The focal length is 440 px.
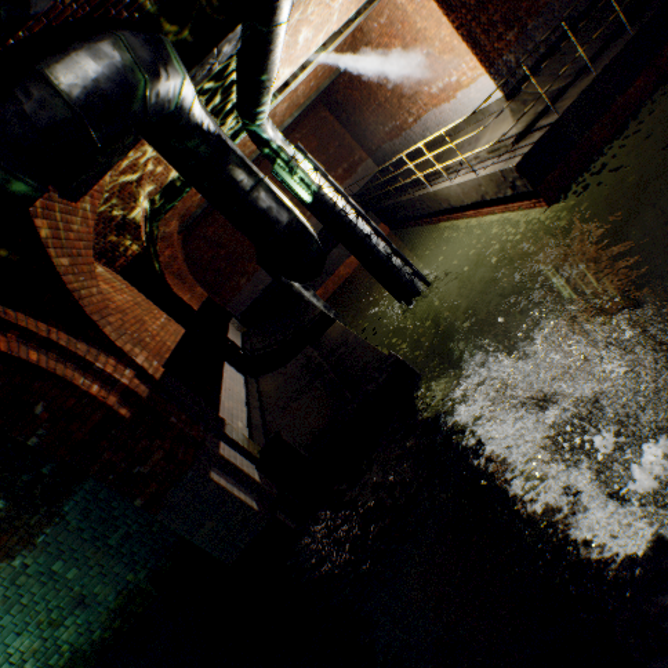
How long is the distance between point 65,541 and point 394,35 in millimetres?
13250

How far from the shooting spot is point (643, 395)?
866 cm

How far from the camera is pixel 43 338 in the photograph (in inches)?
172

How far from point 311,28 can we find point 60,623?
10354 mm

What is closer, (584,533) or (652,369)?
(584,533)

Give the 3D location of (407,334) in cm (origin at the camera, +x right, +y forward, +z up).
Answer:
(322, 1869, 1)

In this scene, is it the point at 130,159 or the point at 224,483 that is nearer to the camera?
the point at 224,483

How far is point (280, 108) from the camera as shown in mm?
13299

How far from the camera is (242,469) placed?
5.30m

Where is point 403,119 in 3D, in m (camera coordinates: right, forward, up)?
(2.48, 14.94, 7.53)

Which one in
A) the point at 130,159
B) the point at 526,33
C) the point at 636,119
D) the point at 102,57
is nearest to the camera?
the point at 102,57

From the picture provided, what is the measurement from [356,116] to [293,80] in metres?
8.78

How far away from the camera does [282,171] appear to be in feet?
31.5

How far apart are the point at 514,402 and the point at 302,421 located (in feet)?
22.8

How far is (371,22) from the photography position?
39.4 ft

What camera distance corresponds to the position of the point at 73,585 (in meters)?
5.55

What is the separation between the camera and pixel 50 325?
4587mm

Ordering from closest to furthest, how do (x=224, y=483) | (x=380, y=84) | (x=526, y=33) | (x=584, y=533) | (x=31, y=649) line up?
(x=584, y=533)
(x=224, y=483)
(x=31, y=649)
(x=526, y=33)
(x=380, y=84)

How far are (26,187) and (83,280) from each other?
283 cm

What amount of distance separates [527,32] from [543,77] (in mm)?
1278

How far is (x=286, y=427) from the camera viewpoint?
6993 millimetres

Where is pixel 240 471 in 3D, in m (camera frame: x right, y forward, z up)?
(-1.05, 5.30, -1.57)
